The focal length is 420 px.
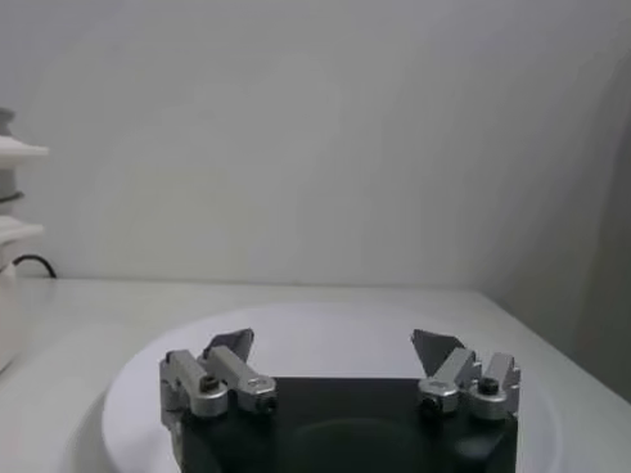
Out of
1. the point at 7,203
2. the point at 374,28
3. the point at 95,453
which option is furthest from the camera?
the point at 374,28

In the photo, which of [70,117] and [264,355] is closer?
[264,355]

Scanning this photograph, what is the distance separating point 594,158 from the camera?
62.5 centimetres

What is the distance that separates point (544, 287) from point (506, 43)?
37.1 centimetres

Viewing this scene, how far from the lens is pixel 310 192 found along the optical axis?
0.618m

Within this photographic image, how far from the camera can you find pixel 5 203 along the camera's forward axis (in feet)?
1.108

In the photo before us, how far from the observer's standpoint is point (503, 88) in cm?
59.8

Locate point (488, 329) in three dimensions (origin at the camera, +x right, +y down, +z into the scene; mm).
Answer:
(208, 111, 501)

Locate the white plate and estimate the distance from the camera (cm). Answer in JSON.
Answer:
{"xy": [323, 328], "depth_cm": 44.1}

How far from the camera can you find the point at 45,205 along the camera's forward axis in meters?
0.614

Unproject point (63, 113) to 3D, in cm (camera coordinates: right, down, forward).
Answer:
(-36.1, -17.6, 60.0)

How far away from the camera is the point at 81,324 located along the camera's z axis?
468 millimetres

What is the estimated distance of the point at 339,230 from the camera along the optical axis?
0.631 meters

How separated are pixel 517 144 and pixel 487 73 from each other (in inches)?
4.36

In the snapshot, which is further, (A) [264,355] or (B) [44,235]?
(B) [44,235]

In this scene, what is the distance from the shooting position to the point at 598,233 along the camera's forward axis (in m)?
0.648

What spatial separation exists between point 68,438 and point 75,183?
429mm

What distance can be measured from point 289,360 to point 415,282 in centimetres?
31.5
